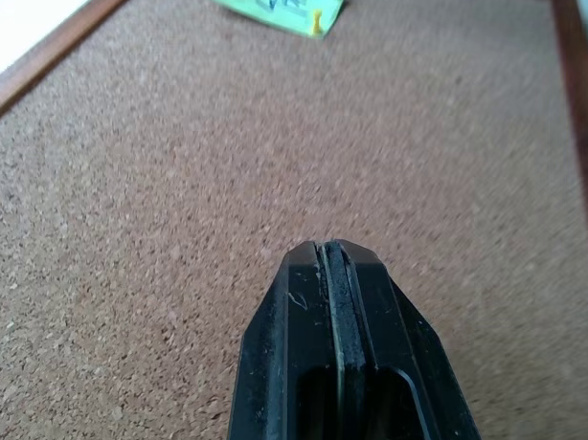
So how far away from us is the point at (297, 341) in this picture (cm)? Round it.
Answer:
6 centimeters
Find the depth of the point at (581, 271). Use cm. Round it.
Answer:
14 centimeters
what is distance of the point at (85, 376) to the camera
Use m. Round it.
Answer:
0.11 meters
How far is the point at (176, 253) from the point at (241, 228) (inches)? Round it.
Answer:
1 inch
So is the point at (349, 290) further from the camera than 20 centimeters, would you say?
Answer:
No
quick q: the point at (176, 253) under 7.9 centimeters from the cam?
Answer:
No
